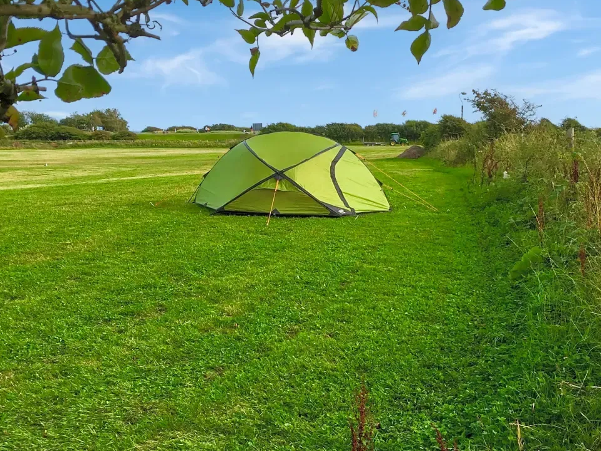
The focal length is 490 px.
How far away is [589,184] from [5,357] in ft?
17.3

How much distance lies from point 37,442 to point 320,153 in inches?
244

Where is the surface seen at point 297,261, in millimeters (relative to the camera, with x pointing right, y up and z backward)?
(-31, -391, -5353)

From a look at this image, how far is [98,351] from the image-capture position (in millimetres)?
3314

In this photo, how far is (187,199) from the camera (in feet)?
31.8

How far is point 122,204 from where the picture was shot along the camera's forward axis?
30.4 ft

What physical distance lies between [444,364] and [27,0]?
2981mm

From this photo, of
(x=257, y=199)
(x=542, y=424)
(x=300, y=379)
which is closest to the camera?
(x=542, y=424)

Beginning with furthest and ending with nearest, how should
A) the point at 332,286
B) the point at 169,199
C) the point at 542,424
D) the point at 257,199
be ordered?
the point at 169,199 → the point at 257,199 → the point at 332,286 → the point at 542,424

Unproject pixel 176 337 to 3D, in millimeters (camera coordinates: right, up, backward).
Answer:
(-899, -807, -3507)

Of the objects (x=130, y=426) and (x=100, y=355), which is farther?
(x=100, y=355)

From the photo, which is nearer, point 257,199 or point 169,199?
point 257,199

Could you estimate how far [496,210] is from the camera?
24.2 ft

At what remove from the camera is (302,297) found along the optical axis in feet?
14.0

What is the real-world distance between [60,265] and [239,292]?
7.62 feet

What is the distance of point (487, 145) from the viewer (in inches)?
524

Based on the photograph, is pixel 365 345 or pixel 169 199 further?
pixel 169 199

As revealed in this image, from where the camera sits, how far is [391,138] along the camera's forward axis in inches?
2137

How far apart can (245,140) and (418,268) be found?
14.3 ft

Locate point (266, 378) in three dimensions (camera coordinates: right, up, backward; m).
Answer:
(-0.20, -0.92, -2.93)

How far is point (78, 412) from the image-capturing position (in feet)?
8.64

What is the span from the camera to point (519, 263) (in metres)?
4.39

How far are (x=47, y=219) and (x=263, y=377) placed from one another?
20.5 ft
